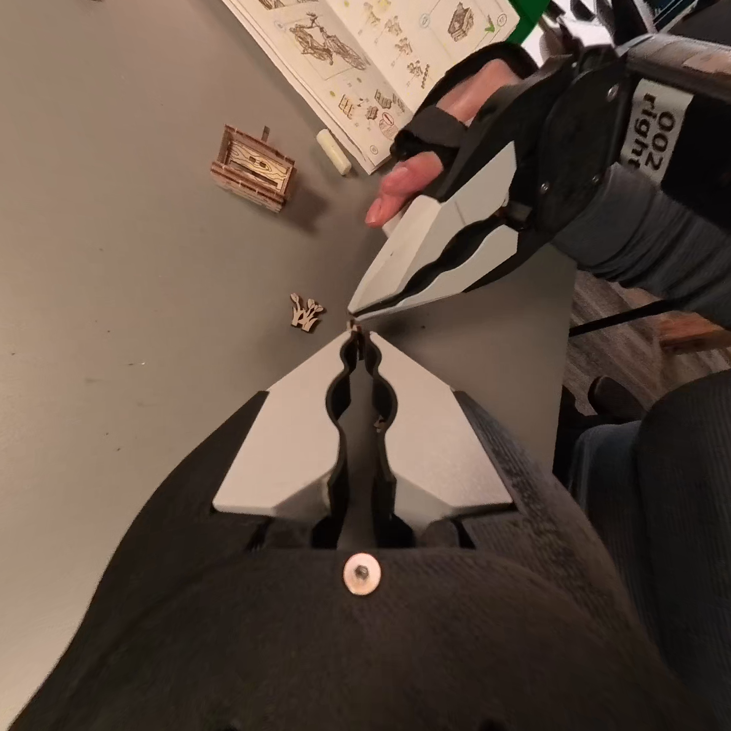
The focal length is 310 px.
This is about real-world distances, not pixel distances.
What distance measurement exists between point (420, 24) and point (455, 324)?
22.7 cm

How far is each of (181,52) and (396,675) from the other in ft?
0.910

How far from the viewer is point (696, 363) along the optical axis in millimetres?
2313

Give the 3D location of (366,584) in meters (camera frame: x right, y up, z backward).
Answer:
(0.000, -0.038, -0.053)

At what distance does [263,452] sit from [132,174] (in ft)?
0.533

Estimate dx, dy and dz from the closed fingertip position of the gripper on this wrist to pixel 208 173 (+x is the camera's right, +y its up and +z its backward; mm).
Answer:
(-86, 90, -15)

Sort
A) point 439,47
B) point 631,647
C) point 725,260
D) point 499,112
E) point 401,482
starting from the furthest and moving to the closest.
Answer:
point 725,260
point 439,47
point 499,112
point 401,482
point 631,647

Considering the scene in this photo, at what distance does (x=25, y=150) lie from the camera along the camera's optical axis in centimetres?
13.2

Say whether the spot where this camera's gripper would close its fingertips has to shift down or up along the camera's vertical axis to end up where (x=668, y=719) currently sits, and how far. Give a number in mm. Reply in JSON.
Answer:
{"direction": "down", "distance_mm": 61}

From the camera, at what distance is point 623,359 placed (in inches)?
71.46

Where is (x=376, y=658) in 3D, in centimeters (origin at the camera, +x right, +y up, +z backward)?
(0.2, -4.0, -4.2)

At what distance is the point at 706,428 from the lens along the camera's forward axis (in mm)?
250

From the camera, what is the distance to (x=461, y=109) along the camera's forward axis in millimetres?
156

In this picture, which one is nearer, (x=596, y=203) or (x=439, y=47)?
(x=439, y=47)

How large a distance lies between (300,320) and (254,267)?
38mm

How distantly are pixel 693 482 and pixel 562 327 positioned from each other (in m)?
0.157

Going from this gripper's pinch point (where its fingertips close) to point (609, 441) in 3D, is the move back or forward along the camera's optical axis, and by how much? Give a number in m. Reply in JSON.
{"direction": "forward", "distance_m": 0.192}

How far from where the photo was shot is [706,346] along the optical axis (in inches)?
76.94

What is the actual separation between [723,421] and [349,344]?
320 millimetres

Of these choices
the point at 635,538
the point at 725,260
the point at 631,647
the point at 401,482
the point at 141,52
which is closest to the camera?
the point at 631,647

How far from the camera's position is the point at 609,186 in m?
0.270

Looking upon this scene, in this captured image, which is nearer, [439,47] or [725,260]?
[439,47]

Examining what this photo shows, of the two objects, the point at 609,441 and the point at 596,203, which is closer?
the point at 596,203

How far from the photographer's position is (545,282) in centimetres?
30.7

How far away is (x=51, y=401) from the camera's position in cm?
12.0

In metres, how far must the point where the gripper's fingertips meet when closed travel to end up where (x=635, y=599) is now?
0.313

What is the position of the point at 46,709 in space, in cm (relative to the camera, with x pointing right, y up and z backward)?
(-4.2, -4.5, -4.0)
